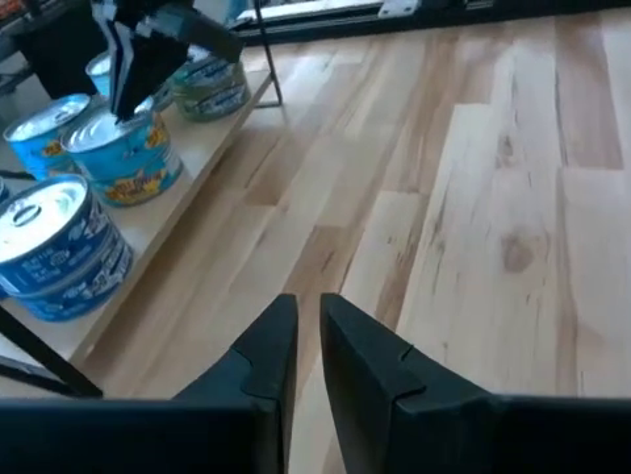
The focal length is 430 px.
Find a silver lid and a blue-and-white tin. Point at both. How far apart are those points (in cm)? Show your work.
Silver lid: pixel (65, 109), depth ≈ 40.8 cm
Blue-and-white tin: pixel (36, 241), depth ≈ 25.5 cm
Offset in the image plane ≈ 13.9 cm
Depth offset = 40.8 − 25.5 = 15.3 cm
Total distance = √(offset in the image plane² + depth offset²) = √(13.9² + 15.3²) = 20.7 cm
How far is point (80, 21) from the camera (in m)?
3.188
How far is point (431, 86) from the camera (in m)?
0.477
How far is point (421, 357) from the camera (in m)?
0.071
